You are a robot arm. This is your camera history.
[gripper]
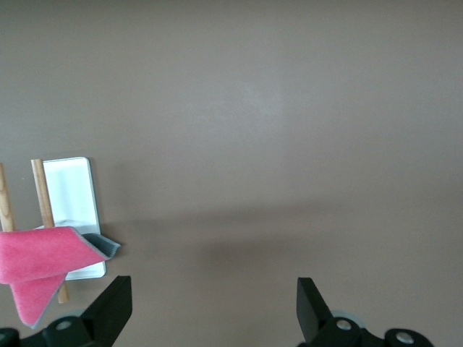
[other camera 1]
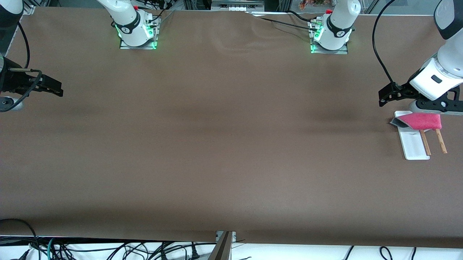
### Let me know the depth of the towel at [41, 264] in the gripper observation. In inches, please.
approximately 17.0 inches

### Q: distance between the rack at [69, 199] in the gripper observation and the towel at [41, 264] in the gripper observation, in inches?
approximately 6.0 inches

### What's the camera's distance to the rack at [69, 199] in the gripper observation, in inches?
approximately 21.6 inches

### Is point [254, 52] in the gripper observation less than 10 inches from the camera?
no

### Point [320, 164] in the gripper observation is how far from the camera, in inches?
approximately 20.5 inches

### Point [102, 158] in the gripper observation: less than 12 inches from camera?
no

